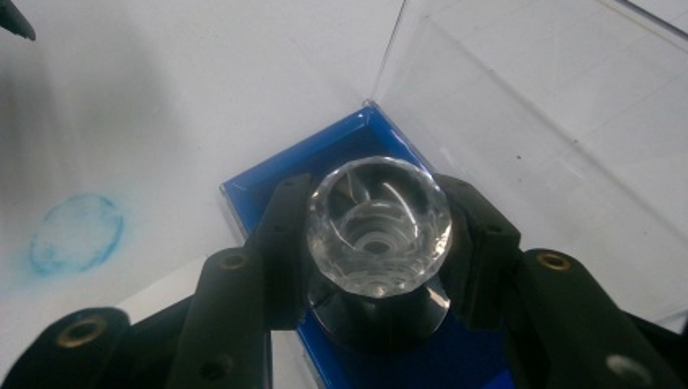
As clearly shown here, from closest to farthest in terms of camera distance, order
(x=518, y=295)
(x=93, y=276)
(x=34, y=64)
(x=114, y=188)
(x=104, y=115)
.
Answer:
(x=518, y=295)
(x=93, y=276)
(x=114, y=188)
(x=104, y=115)
(x=34, y=64)

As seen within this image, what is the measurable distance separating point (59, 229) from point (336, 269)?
18.0cm

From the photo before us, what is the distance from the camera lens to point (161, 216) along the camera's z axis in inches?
7.00

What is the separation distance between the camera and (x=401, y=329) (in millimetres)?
90

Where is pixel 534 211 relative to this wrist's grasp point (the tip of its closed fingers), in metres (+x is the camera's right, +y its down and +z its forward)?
(0.078, 0.001, 0.048)

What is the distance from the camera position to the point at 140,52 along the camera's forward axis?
0.24m

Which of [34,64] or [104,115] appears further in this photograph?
[34,64]

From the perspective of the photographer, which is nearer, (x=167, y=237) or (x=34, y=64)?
(x=167, y=237)

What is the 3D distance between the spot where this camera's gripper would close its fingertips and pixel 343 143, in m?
0.07

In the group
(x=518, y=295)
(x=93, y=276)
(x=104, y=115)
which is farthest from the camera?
(x=104, y=115)

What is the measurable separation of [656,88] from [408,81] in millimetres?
130

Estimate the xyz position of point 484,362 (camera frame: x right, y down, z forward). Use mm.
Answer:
(49, 58, 121)

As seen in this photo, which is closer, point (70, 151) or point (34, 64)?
point (70, 151)

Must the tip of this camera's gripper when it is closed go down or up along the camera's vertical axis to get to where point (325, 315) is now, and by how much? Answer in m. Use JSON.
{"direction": "down", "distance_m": 0.026}

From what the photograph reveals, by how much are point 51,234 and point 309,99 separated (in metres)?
0.15

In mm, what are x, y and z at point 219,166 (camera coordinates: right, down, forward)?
(-66, -15, 189)

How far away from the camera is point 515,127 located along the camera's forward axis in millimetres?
182

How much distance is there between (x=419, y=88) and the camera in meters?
0.20

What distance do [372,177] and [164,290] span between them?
0.419 feet

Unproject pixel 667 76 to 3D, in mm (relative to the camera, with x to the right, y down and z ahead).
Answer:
(174, -63, 188)

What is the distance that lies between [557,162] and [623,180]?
0.03 meters

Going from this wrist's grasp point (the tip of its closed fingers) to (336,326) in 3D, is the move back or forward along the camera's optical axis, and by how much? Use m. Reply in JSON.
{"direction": "back", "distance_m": 0.019}

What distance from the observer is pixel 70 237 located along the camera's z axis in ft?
0.58

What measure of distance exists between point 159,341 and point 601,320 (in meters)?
0.07

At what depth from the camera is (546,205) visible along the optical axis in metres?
0.16

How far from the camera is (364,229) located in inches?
3.08

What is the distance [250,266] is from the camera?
0.07 meters
